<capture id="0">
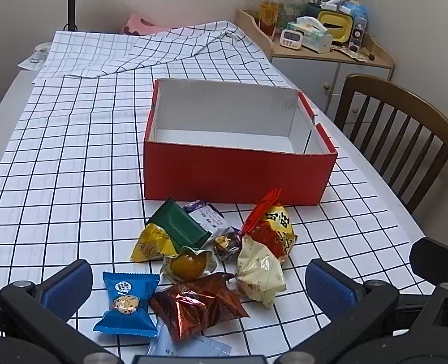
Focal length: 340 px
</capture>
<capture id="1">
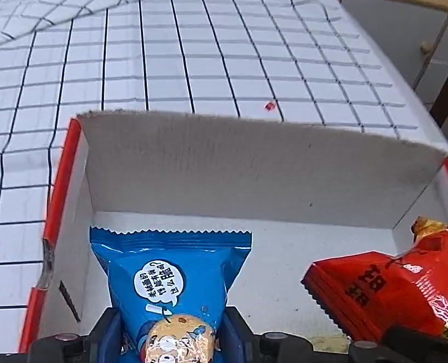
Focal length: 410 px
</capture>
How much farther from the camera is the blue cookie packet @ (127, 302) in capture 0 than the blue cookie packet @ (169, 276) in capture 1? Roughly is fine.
19 cm
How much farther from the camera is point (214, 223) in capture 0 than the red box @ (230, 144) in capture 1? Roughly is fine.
18 cm
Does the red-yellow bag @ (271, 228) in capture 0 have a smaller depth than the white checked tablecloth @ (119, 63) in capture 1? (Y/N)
Y
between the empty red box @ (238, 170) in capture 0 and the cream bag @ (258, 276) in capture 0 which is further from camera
the empty red box
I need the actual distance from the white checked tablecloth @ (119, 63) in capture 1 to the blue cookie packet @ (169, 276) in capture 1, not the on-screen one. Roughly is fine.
38 cm
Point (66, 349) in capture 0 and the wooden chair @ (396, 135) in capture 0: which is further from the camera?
the wooden chair @ (396, 135) in capture 0
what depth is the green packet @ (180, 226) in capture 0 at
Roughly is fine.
44 cm
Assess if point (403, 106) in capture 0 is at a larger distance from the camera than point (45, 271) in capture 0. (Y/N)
Y
